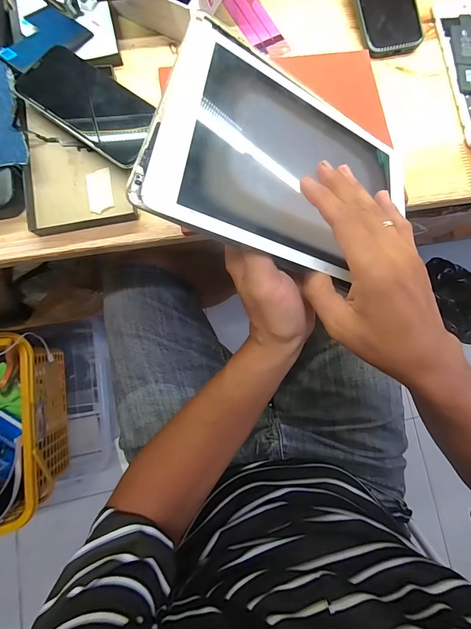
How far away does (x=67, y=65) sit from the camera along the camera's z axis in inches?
11.80

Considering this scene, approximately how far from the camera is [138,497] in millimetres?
294

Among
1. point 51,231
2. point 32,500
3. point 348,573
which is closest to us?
point 348,573

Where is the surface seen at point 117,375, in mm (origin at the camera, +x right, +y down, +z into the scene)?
(-165, 81, 483)

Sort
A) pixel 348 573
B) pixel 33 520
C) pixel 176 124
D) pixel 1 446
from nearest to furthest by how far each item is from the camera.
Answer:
pixel 176 124 → pixel 348 573 → pixel 1 446 → pixel 33 520

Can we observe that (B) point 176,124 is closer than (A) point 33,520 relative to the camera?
Yes

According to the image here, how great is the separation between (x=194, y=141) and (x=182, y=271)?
32.0 centimetres

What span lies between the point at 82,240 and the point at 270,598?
13.39 inches

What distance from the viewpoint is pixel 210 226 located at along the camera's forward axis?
7.61 inches

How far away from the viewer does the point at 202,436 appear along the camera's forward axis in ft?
0.93

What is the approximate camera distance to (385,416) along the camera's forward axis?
435 mm

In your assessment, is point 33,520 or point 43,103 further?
point 33,520

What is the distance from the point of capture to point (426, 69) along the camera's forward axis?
0.33m

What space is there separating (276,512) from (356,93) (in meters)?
0.47

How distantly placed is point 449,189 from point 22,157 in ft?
1.48

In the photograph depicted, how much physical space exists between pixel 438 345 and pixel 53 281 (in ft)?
2.47

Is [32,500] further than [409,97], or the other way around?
[32,500]

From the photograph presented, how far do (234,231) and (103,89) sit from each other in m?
0.24

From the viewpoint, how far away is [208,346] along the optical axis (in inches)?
19.72

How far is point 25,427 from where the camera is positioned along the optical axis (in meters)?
0.65

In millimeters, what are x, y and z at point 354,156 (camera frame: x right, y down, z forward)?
(113, -150, 268)

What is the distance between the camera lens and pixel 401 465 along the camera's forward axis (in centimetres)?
45.7

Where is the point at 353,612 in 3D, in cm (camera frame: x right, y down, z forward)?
(8.1, 19.3, 22.8)
